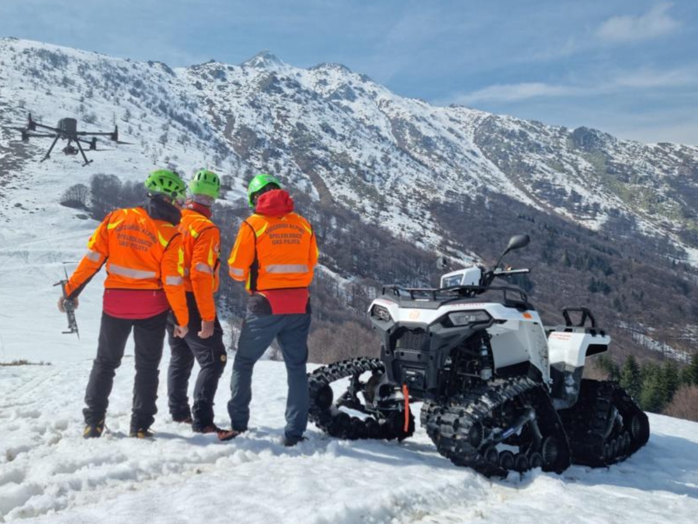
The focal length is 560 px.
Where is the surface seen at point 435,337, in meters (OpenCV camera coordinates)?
(0.84, 0.74, 5.52)

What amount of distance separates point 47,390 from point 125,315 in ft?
11.2

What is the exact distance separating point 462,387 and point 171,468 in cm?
300

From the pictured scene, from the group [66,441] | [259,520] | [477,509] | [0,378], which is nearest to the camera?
[259,520]

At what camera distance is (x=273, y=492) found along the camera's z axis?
13.5 ft

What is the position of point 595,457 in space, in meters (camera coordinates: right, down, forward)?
(2.63, 2.09, 6.17)

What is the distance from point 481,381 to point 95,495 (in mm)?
3705

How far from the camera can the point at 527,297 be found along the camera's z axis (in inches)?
241

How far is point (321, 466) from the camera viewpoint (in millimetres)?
4893

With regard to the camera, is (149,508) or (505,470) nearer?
(149,508)

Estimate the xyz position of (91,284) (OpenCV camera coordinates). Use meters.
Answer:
(-30.88, 2.77, 65.10)

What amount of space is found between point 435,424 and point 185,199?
3654 mm

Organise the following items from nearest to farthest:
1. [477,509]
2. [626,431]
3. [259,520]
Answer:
[259,520]
[477,509]
[626,431]

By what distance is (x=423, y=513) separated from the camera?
13.6 ft

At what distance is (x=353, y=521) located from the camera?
375 centimetres

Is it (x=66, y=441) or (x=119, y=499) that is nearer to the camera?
(x=119, y=499)

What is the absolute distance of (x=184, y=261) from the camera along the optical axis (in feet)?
18.7

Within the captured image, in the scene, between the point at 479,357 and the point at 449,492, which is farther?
the point at 479,357

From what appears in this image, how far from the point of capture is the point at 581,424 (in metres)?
6.46

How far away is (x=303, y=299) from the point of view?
581 cm

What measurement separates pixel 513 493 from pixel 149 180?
4579 mm

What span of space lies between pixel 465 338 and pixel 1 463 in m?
4.31

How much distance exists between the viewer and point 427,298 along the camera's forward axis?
19.6 ft
